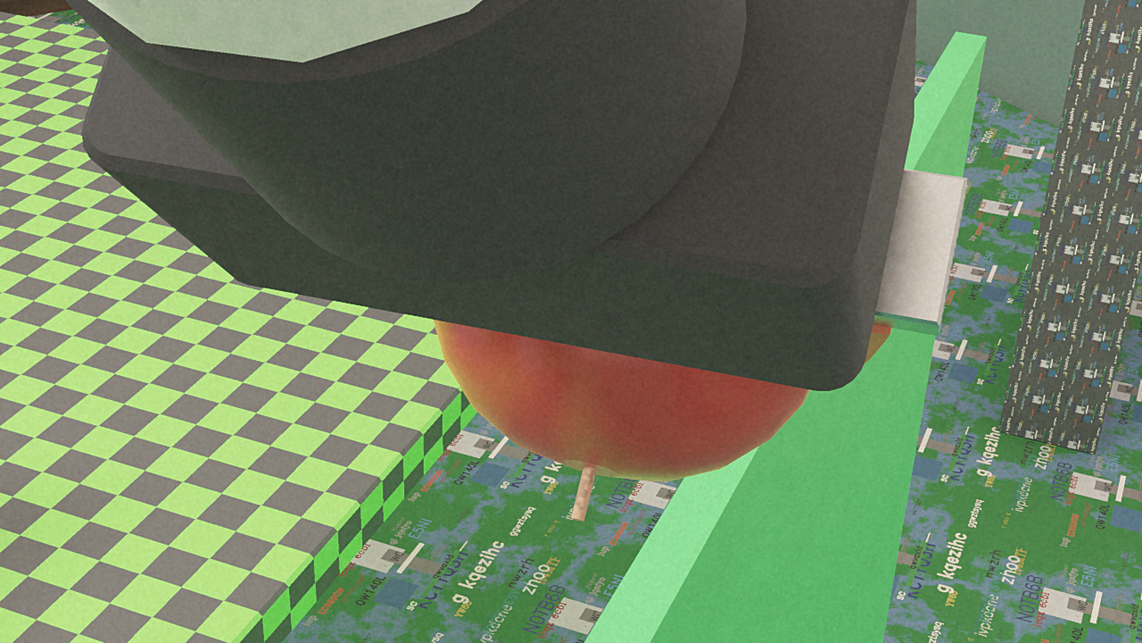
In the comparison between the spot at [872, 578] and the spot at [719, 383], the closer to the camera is the spot at [719, 383].
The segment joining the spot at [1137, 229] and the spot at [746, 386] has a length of 67.6 in.
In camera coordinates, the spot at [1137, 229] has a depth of 74.2 in.
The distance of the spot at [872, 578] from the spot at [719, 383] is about 34.7 in.
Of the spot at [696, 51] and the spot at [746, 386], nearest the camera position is the spot at [696, 51].
